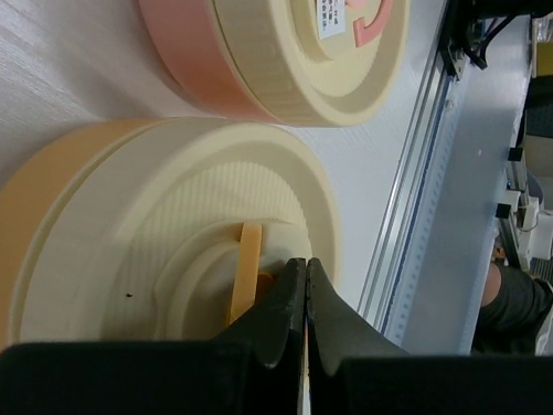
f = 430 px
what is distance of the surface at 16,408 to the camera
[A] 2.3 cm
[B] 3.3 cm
B
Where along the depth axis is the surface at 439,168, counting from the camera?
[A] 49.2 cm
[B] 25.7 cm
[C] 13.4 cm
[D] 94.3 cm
A
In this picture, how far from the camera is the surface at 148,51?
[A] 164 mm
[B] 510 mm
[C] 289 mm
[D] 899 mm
A
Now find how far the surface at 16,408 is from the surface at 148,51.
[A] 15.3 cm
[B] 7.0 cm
A
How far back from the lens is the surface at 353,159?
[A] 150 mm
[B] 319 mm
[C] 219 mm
B
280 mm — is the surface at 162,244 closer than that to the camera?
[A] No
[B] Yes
B
